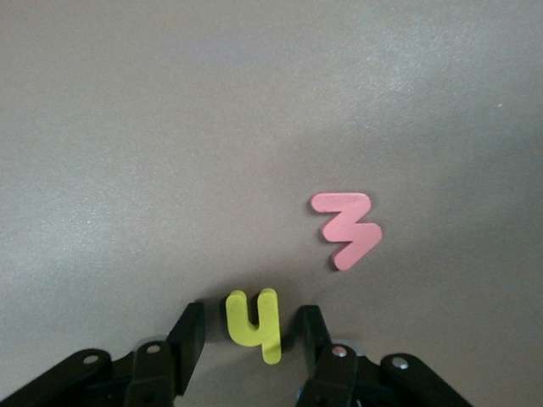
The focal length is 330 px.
Relative to the camera, the spot at pixel (405, 351) sits at a depth of 15 centimeters.
Relative to the camera, the spot at pixel (74, 184) sits at a depth of 15 centimeters.
Relative to the camera, the spot at pixel (194, 125) sits at a depth of 15 centimeters.
Relative to the camera, the spot at pixel (216, 178) sits at a depth of 15 centimeters.
Relative to the camera, the spot at pixel (295, 146) sits at a depth of 15 centimeters.
Relative to the camera, the spot at pixel (412, 267) sits at a depth of 15 centimeters.
